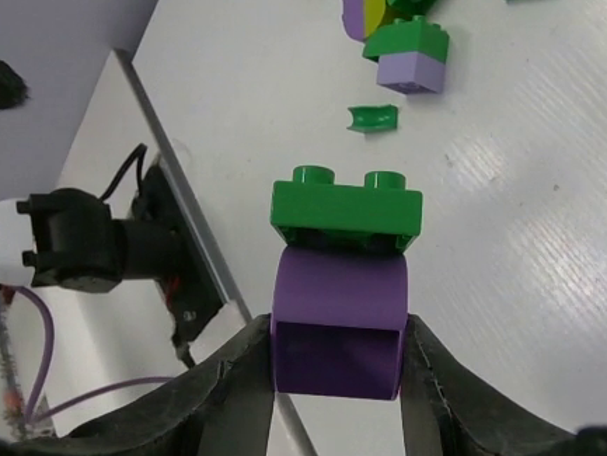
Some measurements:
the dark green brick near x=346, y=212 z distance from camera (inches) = 4.5
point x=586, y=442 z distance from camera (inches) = 1.2
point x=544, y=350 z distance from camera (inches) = 11.8
